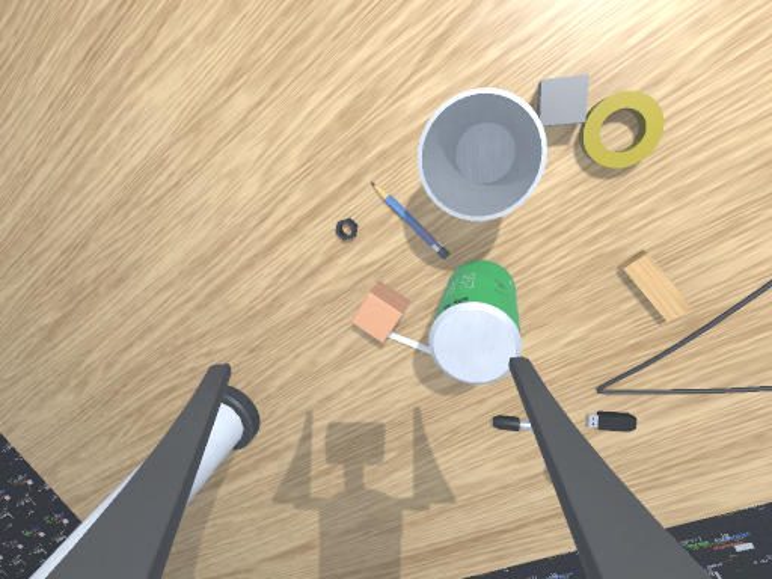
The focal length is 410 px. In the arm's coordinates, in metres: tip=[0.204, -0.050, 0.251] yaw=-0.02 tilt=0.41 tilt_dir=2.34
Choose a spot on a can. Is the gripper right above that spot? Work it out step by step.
Can: pixel (477, 324)
Where the gripper would land: (458, 213)
Offset right in the picture ≈ 0.027 m
Offset up in the picture ≈ -0.057 m
Picture right, in the arm's axes = (cos(yaw), sin(yaw)) = (cos(-0.02), sin(-0.02)) = (1.000, -0.020)
Picture up, in the arm's axes = (-sin(yaw), cos(yaw)) = (0.020, 1.000)
Move = offset right * picture right + offset up * picture up = 0.027 * (1.000, -0.020) + (-0.057) * (0.020, 1.000) = (0.026, -0.058) m
New position = tip + move = (0.204, -0.050) + (0.026, -0.058) = (0.230, -0.108) m
Length of the move = sqrt(0.026^2 + (-0.058)^2) = 0.064 m
Lined up (within 0.02 m)? 0.064 >= 0.02, so no
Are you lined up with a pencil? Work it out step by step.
Pencil: pixel (412, 222)
Where the gripper would land: (458, 213)
Offset right in the picture ≈ -0.043 m
Offset up in the picture ≈ -0.009 m
Picture right, in the arm's axes = (cos(yaw), sin(yaw)) = (cos(-0.02), sin(-0.02)) = (1.000, -0.020)
Picture up, in the arm's axes = (-sin(yaw), cos(yaw)) = (0.020, 1.000)
Move = offset right * picture right + offset up * picture up = -0.043 * (1.000, -0.020) + (-0.009) * (0.020, 1.000) = (-0.043, -0.008) m
New position = tip + move = (0.204, -0.050) + (-0.043, -0.008) = (0.161, -0.058) m
Length of the move = sqrt((-0.043)^2 + (-0.008)^2) = 0.044 m
Lined up (within 0.02 m)? 0.044 >= 0.02, so no
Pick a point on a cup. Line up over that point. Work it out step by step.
Cup: pixel (481, 154)
Where the gripper would land: (458, 213)
Offset right in the picture ≈ 0.017 m
Offset up in the picture ≈ 0.052 m
Picture right, in the arm's axes = (cos(yaw), sin(yaw)) = (cos(-0.02), sin(-0.02)) = (1.000, -0.020)
Picture up, in the arm's axes = (-sin(yaw), cos(yaw)) = (0.020, 1.000)
Move = offset right * picture right + offset up * picture up = 0.017 * (1.000, -0.020) + 0.052 * (0.020, 1.000) = (0.018, 0.052) m
New position = tip + move = (0.204, -0.050) + (0.018, 0.052) = (0.222, 0.002) m
Length of the move = sqrt(0.018^2 + 0.052^2) = 0.055 m
Already lined up (within 0.02 m)? 0.055 >= 0.02, so no
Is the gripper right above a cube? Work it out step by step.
Cube: pixel (380, 311)
Where the gripper would land: (458, 213)
Offset right in the picture ≈ -0.066 m
Offset up in the picture ≈ -0.091 m
Picture right, in the arm's axes = (cos(yaw), sin(yaw)) = (cos(-0.02), sin(-0.02)) = (1.000, -0.020)
Picture up, in the arm's axes = (-sin(yaw), cos(yaw)) = (0.020, 1.000)
Move = offset right * picture right + offset up * picture up = -0.066 * (1.000, -0.020) + (-0.091) * (0.020, 1.000) = (-0.068, -0.090) m
New position = tip + move = (0.204, -0.050) + (-0.068, -0.090) = (0.136, -0.140) m
Length of the move = sqrt((-0.068)^2 + (-0.090)^2) = 0.113 m
Lined up (within 0.02 m)? 0.113 >= 0.02, so no
